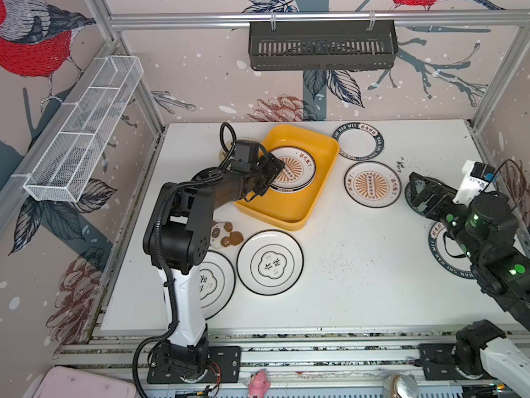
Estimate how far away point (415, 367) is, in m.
0.735
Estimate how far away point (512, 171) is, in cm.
106.6
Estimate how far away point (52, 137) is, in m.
0.708
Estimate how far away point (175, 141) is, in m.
1.206
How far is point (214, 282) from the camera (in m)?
0.863
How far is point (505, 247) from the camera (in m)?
0.552
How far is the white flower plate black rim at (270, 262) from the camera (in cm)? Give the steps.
Physical size ≈ 17.2 cm
Edges: (247, 286), (294, 238)
Apparent size = √((294 - 247)² + (286 - 238)²) = 67 px
Focal length ≈ 330 px
Distance from the camera = focal length · physical size / apparent size = 330 · 17.2 / 67 = 84.7 cm
